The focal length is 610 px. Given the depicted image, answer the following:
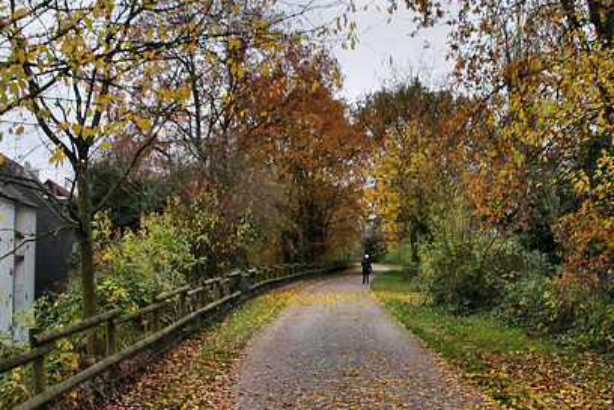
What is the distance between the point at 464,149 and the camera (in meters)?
9.15

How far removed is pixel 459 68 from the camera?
947cm

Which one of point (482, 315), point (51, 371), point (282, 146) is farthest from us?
point (282, 146)

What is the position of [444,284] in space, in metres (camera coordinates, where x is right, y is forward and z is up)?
(3.98, 17.69, -2.26)

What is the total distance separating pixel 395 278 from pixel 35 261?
20.9 meters

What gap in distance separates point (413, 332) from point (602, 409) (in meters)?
6.39

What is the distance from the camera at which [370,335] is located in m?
12.7

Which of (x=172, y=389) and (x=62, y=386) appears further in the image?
(x=172, y=389)

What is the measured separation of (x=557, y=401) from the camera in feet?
23.2

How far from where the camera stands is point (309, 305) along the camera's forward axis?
19.4m

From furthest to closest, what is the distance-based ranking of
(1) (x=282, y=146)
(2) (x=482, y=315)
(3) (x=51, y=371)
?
1. (1) (x=282, y=146)
2. (2) (x=482, y=315)
3. (3) (x=51, y=371)

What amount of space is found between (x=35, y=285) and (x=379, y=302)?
23.2m

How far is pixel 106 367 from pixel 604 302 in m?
8.34

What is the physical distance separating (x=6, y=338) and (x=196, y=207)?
846 cm

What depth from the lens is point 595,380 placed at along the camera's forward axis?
820cm

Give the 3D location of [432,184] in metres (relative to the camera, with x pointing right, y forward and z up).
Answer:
(4.29, 20.72, 0.71)

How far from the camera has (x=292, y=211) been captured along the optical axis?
33.6 meters

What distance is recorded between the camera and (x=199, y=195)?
1570 centimetres

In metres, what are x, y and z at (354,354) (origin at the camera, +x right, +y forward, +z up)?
(0.80, 10.42, -2.51)

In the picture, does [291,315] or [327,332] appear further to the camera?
[291,315]

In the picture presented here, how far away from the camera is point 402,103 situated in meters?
37.8

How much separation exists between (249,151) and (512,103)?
53.5ft

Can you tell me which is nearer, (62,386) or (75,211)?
(62,386)
